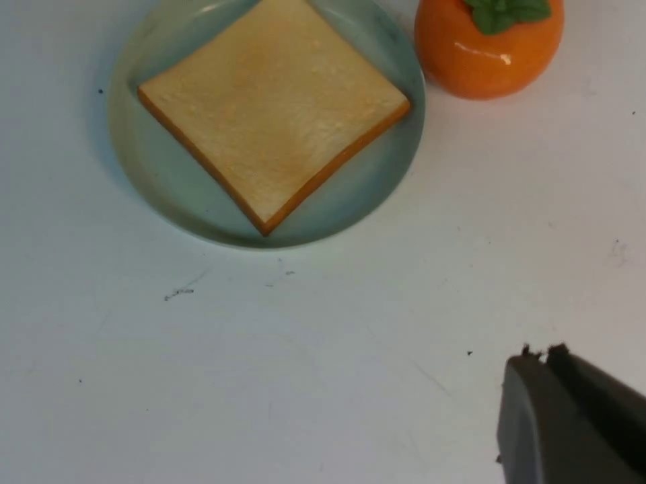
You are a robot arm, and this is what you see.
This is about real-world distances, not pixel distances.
The spot at pixel x=342, y=129 and the spot at pixel x=398, y=118: distance?
Approximately 1.4 inches.

For the log: distance between the spot at pixel x=176, y=278 and the spot at pixel x=414, y=286?
Roughly 5.4 inches in a straight line.

For this image, determine the depth of the spot at pixel x=176, y=278.
It's roughly 13.7 inches from the lens.

From where this photo was taken, how far away is the spot at pixel x=342, y=129?
About 14.0 inches.

